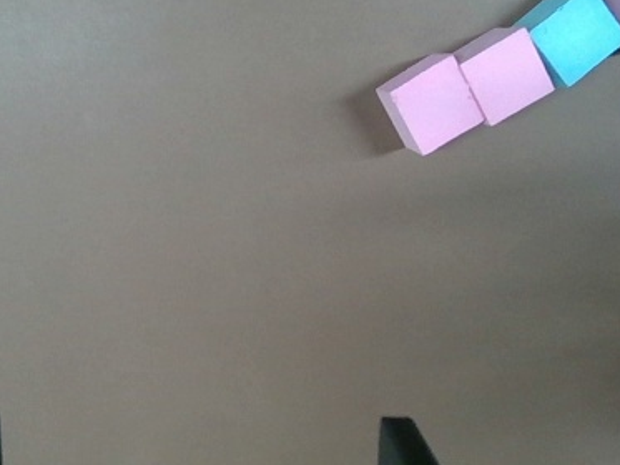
In this image, the depth of the spot at pixel x=617, y=323 is roughly 70 centimeters.
Of the spot at pixel x=266, y=303 and the spot at pixel x=401, y=427, the one with the larger depth is the spot at pixel x=266, y=303.
The distance between the lens and the spot at pixel x=2, y=407 is 65 centimeters.
The spot at pixel x=371, y=193 has a depth from the camera of 63 centimeters.
The spot at pixel x=371, y=193 and the spot at pixel x=266, y=303 sit about 15 centimeters from each other.
From where the picture was taken, the spot at pixel x=431, y=251 is about 65 centimeters away.
